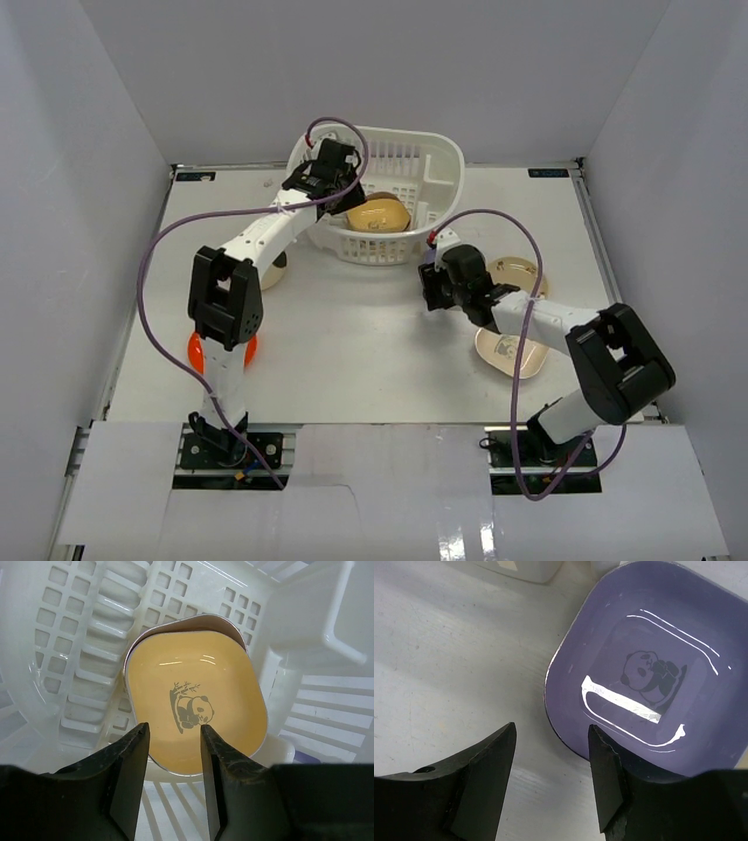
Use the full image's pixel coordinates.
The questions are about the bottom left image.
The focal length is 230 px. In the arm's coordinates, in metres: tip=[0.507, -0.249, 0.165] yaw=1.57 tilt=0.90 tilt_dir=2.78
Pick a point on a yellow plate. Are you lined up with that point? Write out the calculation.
Yellow plate: at (193, 707)
Where the gripper would land if it went straight down: (151, 718)
Error right in the picture ≈ 0.038 m
Error up in the picture ≈ 0.008 m
Picture right, in the arm's axes = (cos(yaw), sin(yaw)) = (cos(1.57), sin(1.57)) = (0.001, 1.000)
Picture up, in the arm's axes = (-sin(yaw), cos(yaw)) = (-1.000, 0.001)
Move = error right × picture right + error up × picture up = 0.038 × (0.001, 1.000) + 0.008 × (-1.000, 0.001) = (-0.008, 0.038) m
Goal = tip + move = (0.507, -0.249) + (-0.008, 0.038) = (0.499, -0.211) m
Length of the move = √((-0.008)² + 0.038²) = 0.039 m
Lined up (within 0.02 m)? 0.039 ≥ 0.02, so no
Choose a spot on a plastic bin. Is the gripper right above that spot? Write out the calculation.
Plastic bin: at (82, 648)
Where the gripper would land if it went straight down: (151, 718)
Error right in the picture ≈ -0.055 m
Error up in the picture ≈ 0.069 m
Picture right, in the arm's axes = (cos(yaw), sin(yaw)) = (cos(1.57), sin(1.57)) = (0.001, 1.000)
Picture up, in the arm's axes = (-sin(yaw), cos(yaw)) = (-1.000, 0.001)
Move = error right × picture right + error up × picture up = -0.055 × (0.001, 1.000) + 0.069 × (-1.000, 0.001) = (-0.069, -0.055) m
Goal = tip + move = (0.507, -0.249) + (-0.069, -0.055) = (0.438, -0.304) m
Length of the move = √((-0.069)² + (-0.055)²) = 0.088 m
Lined up (within 0.02 m)? 0.088 ≥ 0.02, so no
